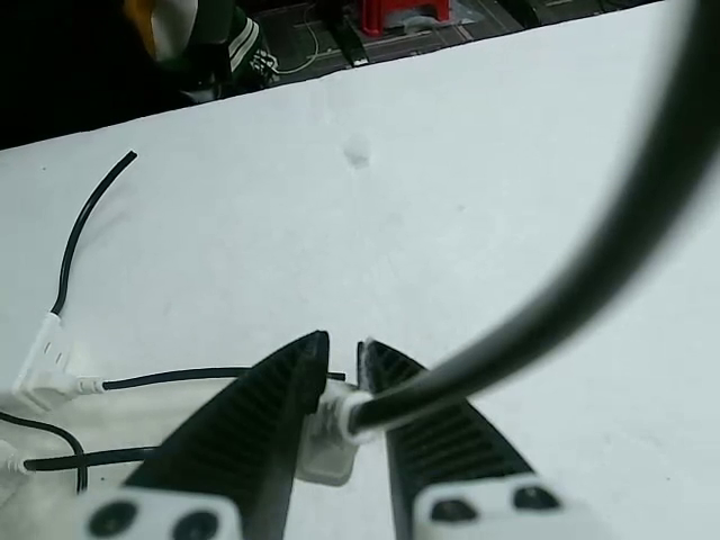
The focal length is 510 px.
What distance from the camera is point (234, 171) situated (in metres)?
0.369

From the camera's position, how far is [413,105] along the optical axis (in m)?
0.394

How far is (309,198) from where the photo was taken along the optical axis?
34.9 cm

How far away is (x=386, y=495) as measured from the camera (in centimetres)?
23.9

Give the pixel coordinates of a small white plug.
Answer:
(323,448)

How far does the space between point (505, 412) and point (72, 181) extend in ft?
1.099

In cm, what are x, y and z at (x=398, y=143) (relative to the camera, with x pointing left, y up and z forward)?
(-3.2, 8.7, 37.2)

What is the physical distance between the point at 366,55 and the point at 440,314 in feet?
2.771

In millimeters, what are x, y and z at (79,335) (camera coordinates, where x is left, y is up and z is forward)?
(164, -43, 306)

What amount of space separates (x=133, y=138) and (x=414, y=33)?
828 millimetres

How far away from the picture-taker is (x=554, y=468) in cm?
24.0

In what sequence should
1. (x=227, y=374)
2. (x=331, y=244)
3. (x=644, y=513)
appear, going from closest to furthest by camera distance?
(x=644, y=513) → (x=227, y=374) → (x=331, y=244)

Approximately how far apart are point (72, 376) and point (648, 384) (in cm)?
30.8

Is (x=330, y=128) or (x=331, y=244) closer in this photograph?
(x=331, y=244)

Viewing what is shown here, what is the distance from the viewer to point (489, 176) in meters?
0.347

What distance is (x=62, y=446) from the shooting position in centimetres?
26.7

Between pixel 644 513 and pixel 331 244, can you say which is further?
pixel 331 244

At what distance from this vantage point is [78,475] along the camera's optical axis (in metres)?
0.255
